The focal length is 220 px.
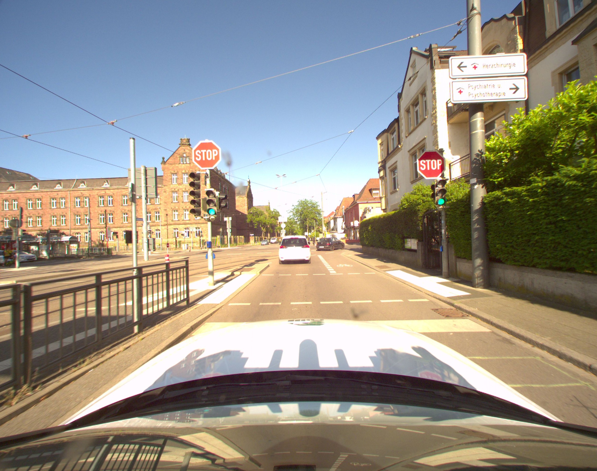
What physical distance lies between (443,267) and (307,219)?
71.0m

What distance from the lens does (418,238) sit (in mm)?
9231

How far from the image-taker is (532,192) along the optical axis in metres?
4.34

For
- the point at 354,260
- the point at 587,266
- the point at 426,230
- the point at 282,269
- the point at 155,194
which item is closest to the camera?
the point at 587,266

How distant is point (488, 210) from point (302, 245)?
315 inches

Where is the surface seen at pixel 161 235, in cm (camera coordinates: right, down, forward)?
(-3037, 26, 4794)

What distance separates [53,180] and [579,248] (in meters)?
75.6

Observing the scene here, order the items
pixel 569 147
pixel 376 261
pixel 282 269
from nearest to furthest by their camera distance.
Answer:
pixel 569 147
pixel 282 269
pixel 376 261

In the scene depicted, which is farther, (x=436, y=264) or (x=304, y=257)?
(x=304, y=257)

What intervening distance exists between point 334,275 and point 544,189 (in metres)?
5.99

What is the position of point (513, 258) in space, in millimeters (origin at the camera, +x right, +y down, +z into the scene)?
(4715, 537, 5007)

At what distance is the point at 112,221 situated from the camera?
48044mm

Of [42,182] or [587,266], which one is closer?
[587,266]

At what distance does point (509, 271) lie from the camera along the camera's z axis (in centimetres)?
518

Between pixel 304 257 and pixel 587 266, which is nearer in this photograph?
pixel 587 266

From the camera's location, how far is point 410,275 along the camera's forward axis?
7.94 metres

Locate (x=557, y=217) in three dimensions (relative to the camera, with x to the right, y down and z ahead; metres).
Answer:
(4.49, -0.29, 3.94)

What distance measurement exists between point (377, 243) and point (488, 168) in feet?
28.7

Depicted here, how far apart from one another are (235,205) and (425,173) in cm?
6405

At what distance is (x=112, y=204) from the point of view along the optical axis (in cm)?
4803

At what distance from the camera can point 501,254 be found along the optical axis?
5216 mm

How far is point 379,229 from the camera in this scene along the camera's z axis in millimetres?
13503

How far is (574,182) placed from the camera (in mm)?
3655
